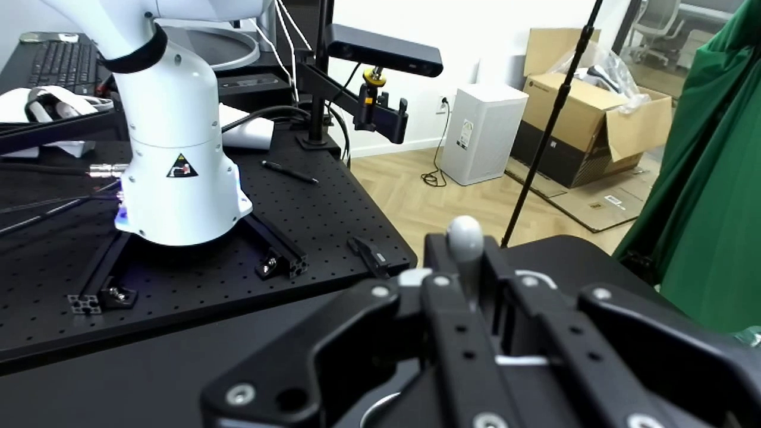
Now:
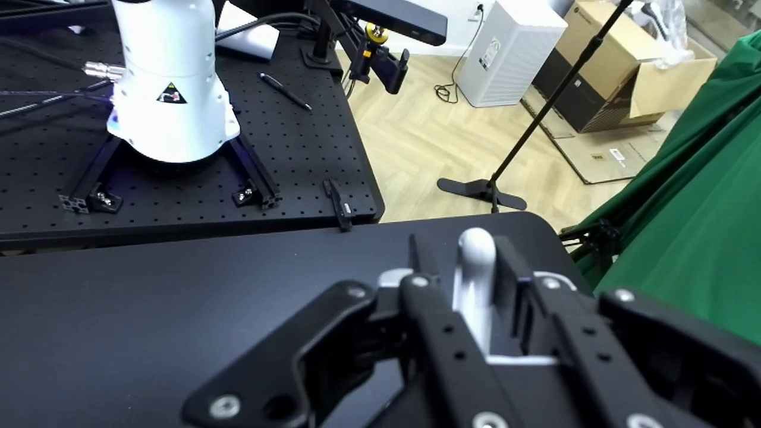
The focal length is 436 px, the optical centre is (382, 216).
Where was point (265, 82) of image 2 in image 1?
[268, 168]
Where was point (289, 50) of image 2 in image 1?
[285, 140]
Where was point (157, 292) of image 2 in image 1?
[187, 383]
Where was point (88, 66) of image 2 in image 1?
[92, 169]
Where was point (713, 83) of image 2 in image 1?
[688, 92]
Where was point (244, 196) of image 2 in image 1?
[268, 267]
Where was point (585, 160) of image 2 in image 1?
[585, 211]
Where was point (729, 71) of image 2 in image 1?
[700, 77]
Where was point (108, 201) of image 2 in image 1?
[122, 296]
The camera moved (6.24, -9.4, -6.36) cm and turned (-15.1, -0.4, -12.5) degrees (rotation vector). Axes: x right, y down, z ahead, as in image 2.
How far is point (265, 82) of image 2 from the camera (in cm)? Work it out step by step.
Same point in image 1: (268, 168)
Lens distortion: small
Corrected for the turn = (268, 168) rotated by (15.1, 0.4, 12.5) degrees = (290, 21)
Shift in y = 21 - 82 = -61 px
Pixels from centre = 21 - 216 = -195 px
Depth = (focal length × move down - pixels from centre × move ahead) / shift = (436 × (-9.4) - (-195) × (-6.36)) / (-61) = (-4098.4 - 1240.2) / (-61) = -5338.6 / (-61) = 87.5 cm
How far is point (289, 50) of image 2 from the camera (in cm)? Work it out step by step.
Same point in image 1: (285, 140)
Lens distortion: small
Corrected for the turn = (285, 140) rotated by (15.1, 0.4, 12.5) degrees = (313, -8)
Shift in y = -8 - 50 = -58 px
Pixels from centre = -8 - 216 = -224 px
Depth = (focal length × move down - pixels from centre × move ahead) / shift = (436 × (-9.4) - (-224) × (-6.36)) / (-58) = (-4098.4 - 1424.64) / (-58) = -5523.04 / (-58) = 95.2 cm
